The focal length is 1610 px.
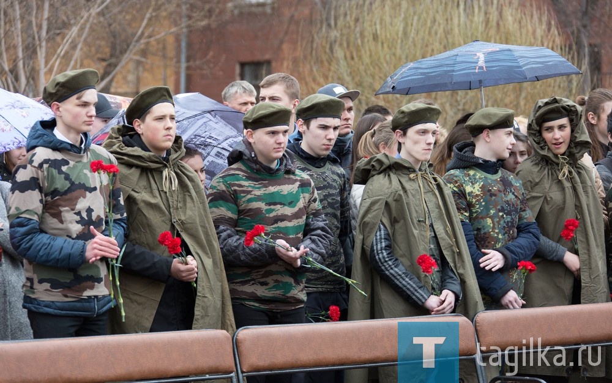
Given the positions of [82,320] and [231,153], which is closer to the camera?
[82,320]

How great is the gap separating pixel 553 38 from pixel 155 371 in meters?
27.9

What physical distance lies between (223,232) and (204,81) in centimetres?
4433

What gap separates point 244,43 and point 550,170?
40.8m

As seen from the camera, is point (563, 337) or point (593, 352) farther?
point (593, 352)

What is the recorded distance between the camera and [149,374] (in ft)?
23.9

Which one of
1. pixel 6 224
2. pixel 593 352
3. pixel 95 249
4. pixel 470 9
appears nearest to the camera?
pixel 95 249

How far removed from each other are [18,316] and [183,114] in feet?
8.27

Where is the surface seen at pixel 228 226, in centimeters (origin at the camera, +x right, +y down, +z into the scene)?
(-45, 20, 926)

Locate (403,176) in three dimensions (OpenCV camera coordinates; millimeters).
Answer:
(599, -92, 9867)

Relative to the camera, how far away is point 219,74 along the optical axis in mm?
52344

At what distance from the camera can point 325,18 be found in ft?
128

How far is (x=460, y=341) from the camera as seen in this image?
8.34 m

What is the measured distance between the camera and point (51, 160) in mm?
7836

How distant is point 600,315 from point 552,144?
2200 millimetres

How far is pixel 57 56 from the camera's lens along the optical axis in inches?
1137

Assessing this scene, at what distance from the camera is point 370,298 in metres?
9.78

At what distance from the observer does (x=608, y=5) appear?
122 ft

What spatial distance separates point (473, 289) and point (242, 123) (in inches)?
108

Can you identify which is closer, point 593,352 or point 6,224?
point 6,224

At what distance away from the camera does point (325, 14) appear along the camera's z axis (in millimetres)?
38875

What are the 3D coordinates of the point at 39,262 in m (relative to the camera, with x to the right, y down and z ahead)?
(-1.27, 0.34, 7.68)

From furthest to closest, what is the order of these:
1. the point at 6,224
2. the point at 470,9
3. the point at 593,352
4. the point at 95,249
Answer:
the point at 470,9, the point at 593,352, the point at 6,224, the point at 95,249
